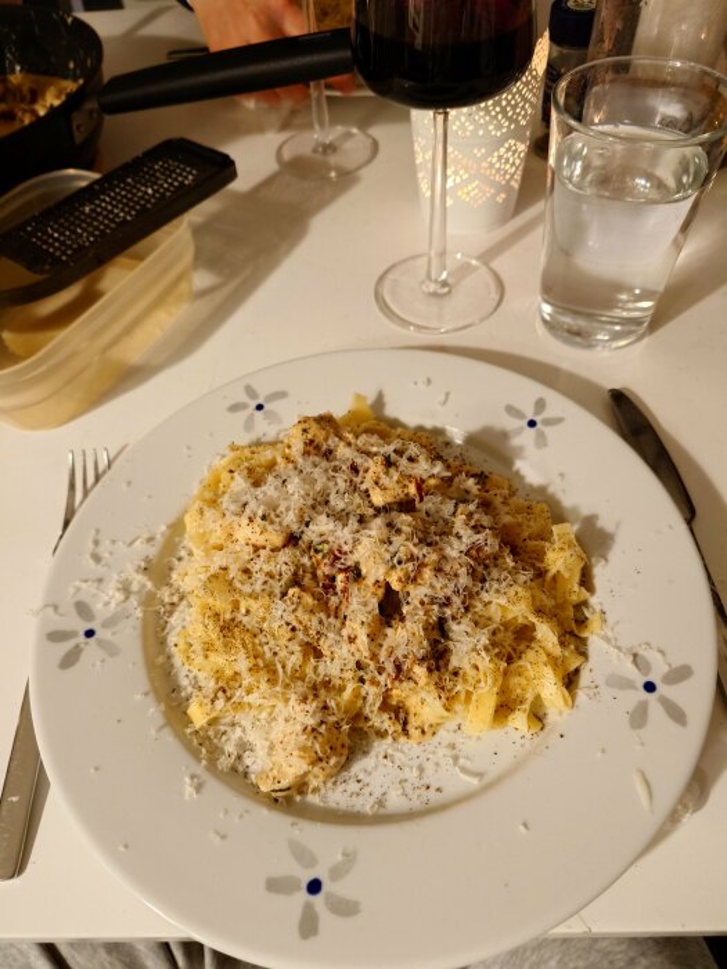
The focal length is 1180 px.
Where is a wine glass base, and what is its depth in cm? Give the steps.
Pixel: (438, 308)
Endpoints: (375, 298), (501, 292)
Size in the image = √((501 - 375)² + (298 - 292)²) = 126 px
Physical size ≈ 7.1 cm
Depth = focal length × physical size / size in the image = 1180 × 7.1 / 126 = 66.5 cm
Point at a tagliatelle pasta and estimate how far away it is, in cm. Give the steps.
Pixel: (367, 598)
Endpoints: (164, 619), (583, 577)
Size in the image = √((583 - 164)² + (619 - 577)²) = 421 px
Physical size ≈ 18.2 cm
Depth = focal length × physical size / size in the image = 1180 × 18.2 / 421 = 51.0 cm
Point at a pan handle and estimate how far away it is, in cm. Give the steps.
Pixel: (230, 72)
Endpoints: (97, 97), (349, 47)
Size in the image = √((349 - 97)² + (97 - 47)²) = 257 px
Physical size ≈ 13.8 cm
Depth = focal length × physical size / size in the image = 1180 × 13.8 / 257 = 63.4 cm
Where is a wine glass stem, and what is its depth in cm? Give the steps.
Pixel: (438, 212)
Endpoints: (436, 295), (441, 110)
Size in the image = √((441 - 436)² + (295 - 110)²) = 185 px
Physical size ≈ 10.3 cm
Depth = focal length × physical size / size in the image = 1180 × 10.3 / 185 = 65.7 cm
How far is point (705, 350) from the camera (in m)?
0.62
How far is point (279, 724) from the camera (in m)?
0.49
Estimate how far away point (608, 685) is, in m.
0.48
